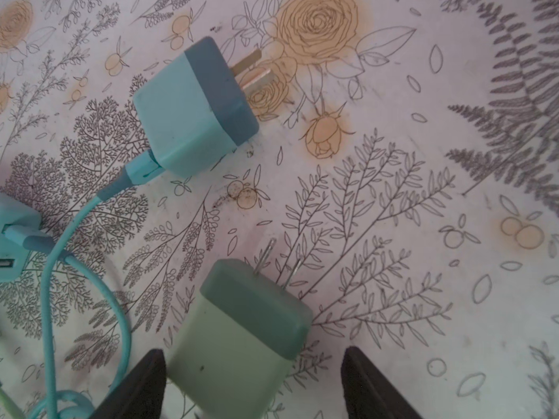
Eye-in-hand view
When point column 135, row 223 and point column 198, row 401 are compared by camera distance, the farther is point column 135, row 223.
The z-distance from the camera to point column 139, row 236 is thirteen centimetres.
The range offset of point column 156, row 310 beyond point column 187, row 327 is three centimetres.
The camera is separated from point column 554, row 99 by eleven centimetres.
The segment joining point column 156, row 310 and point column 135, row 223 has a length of four centimetres.
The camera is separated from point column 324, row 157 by twelve centimetres.
